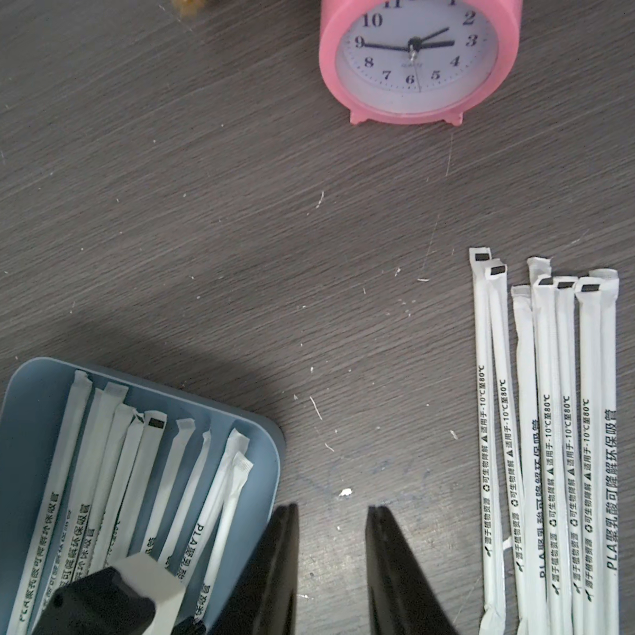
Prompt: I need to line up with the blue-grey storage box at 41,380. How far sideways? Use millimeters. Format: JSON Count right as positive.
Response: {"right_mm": -202}

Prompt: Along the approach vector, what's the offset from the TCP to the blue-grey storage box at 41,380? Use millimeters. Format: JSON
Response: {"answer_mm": 130}

